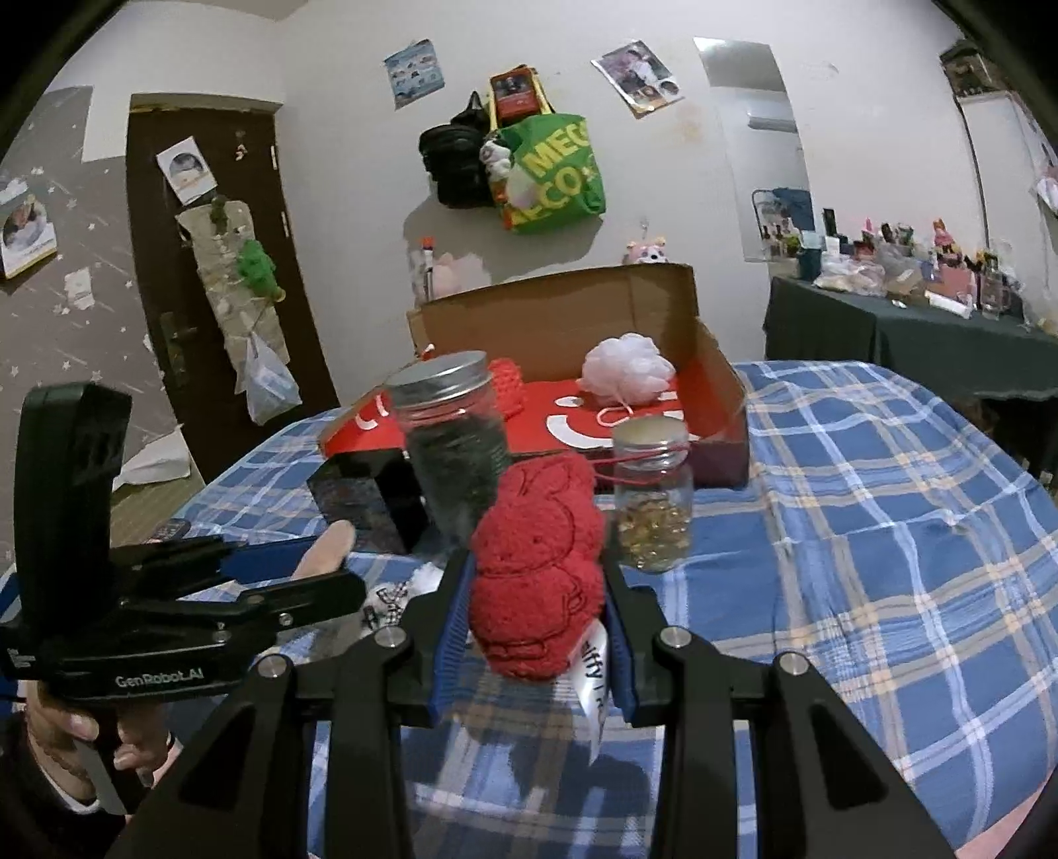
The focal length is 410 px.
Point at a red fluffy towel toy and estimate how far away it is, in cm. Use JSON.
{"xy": [537, 541], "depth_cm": 10.4}
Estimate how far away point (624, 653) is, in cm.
7.6
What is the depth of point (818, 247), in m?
0.88
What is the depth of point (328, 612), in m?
0.14
